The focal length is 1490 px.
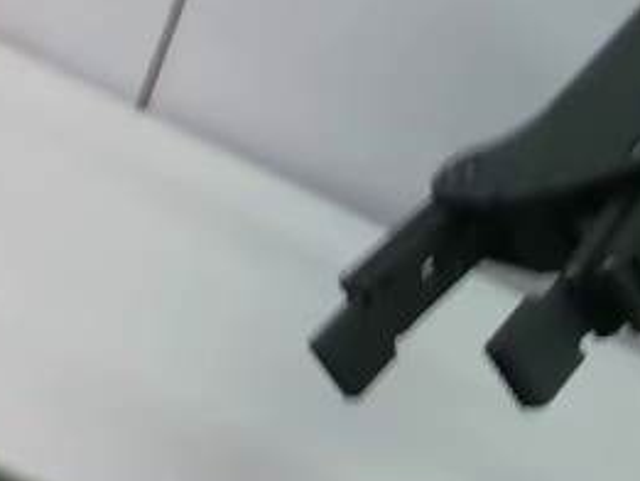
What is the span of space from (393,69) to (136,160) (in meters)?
0.144

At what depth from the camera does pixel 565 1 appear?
0.764 metres

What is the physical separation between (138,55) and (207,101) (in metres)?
0.043

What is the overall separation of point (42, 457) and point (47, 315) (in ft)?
0.314

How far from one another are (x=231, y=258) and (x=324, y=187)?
0.134 meters

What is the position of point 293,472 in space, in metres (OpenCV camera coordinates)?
(-0.010, 0.085, 0.546)

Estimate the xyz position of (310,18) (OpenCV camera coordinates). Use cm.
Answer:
(-0.5, -11.5, 79.0)

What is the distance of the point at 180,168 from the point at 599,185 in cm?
37.3

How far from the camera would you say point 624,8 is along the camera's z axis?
2.496 feet

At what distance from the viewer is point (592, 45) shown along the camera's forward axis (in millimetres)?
769

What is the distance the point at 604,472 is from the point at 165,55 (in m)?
0.330

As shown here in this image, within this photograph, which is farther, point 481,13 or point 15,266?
point 481,13

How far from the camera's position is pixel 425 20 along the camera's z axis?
0.780 m

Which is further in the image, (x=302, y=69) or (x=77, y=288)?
(x=302, y=69)

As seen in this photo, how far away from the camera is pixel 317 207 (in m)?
0.797

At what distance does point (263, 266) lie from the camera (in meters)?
0.701

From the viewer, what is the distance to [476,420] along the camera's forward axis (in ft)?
2.113

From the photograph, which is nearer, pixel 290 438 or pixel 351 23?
pixel 290 438

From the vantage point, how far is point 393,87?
0.794m

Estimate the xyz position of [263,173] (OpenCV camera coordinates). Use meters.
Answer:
(-0.030, -0.036, 0.810)

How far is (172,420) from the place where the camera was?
546 mm
